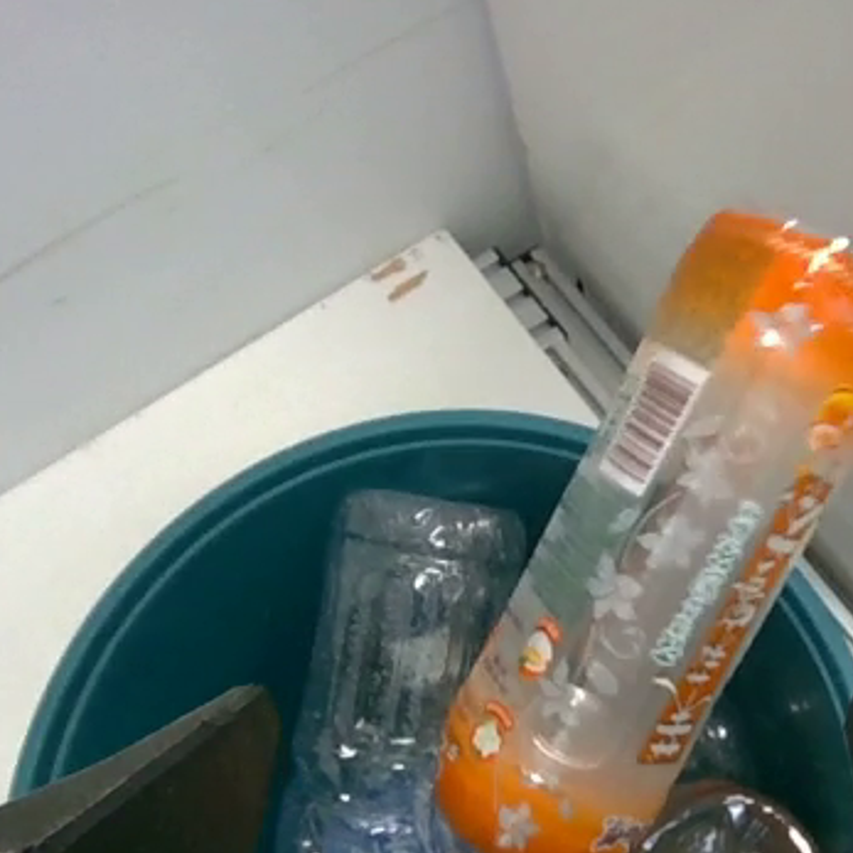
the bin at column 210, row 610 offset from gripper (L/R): 11.9 centimetres left.
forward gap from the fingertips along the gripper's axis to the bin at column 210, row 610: 12.4 centimetres.
